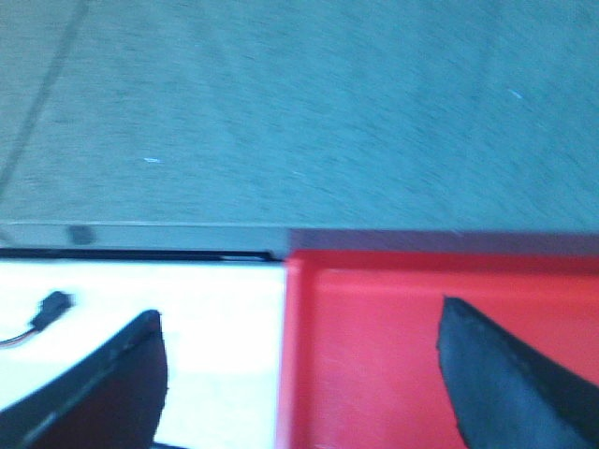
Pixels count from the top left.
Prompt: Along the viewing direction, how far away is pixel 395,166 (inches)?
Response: About 14.2 in.

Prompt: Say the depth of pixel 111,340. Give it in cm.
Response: About 9.3 cm.

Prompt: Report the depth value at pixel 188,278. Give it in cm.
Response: About 44.4 cm.

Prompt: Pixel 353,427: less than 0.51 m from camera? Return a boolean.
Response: True

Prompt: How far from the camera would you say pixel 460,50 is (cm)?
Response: About 41.3 cm.

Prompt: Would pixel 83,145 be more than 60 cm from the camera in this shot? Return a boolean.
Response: False

